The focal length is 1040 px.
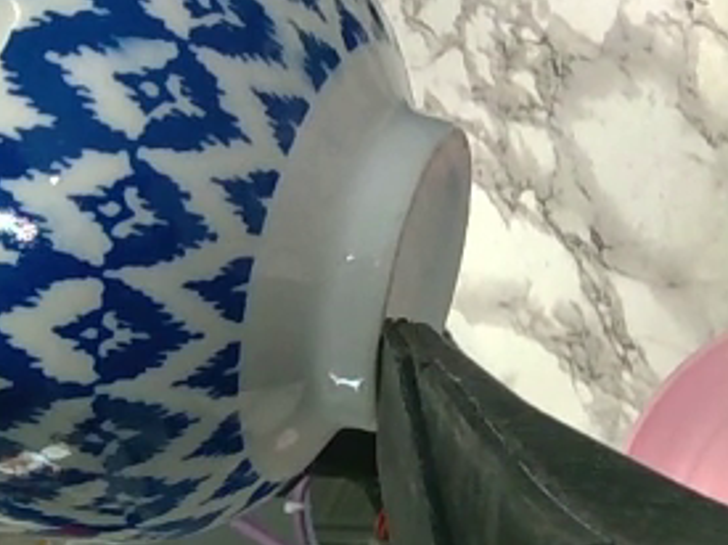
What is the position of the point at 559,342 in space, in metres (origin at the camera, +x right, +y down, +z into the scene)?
(0.092, 0.033, 0.523)

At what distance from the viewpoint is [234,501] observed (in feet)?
0.483

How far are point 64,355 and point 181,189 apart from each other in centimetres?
2.3

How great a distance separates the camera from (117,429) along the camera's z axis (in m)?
0.124

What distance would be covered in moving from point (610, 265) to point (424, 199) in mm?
372

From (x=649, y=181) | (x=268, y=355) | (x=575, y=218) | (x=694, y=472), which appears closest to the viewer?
(x=268, y=355)

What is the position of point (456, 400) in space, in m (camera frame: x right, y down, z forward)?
(0.009, 0.013, 0.113)

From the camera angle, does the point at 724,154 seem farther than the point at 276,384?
Yes

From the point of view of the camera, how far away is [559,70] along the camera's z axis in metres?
0.545

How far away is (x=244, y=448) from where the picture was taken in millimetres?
138

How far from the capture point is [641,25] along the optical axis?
0.504 meters

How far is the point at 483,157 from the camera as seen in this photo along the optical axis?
586mm

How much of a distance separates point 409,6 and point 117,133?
57.2cm

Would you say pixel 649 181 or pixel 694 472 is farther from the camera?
pixel 649 181

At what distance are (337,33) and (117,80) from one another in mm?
35

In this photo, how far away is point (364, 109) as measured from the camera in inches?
5.52

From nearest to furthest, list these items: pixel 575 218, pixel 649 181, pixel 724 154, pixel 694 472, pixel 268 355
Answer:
pixel 268 355 → pixel 694 472 → pixel 724 154 → pixel 649 181 → pixel 575 218

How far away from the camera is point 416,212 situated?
14.4cm

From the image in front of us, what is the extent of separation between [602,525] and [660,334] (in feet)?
1.342

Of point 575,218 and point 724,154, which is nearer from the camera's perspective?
point 724,154

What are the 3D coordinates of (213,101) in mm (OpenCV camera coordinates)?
(-18, -20, 121)

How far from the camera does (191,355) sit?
0.406ft
